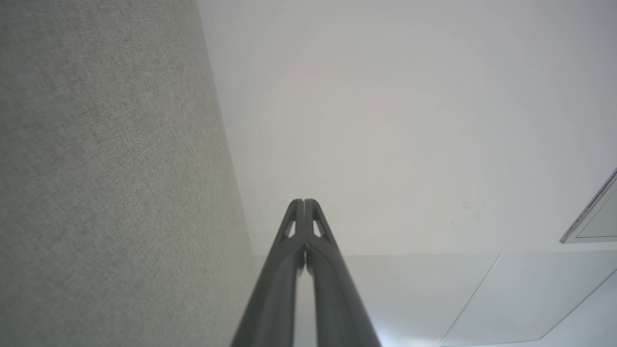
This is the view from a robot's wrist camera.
Out of pixel [152, 55] and pixel [42, 193], closest to the camera is pixel [42, 193].
Of pixel [54, 30] and pixel [125, 288], the camera is closer to pixel [54, 30].
When pixel [140, 290] and pixel [387, 280] are compared by distance to the camera, the closer is pixel [140, 290].
Seen from the camera, pixel [148, 288] lies at a depth of 18.1 centimetres.
The real-world distance between pixel [148, 288] and pixel [152, 55] is approximately 19.0 centimetres.
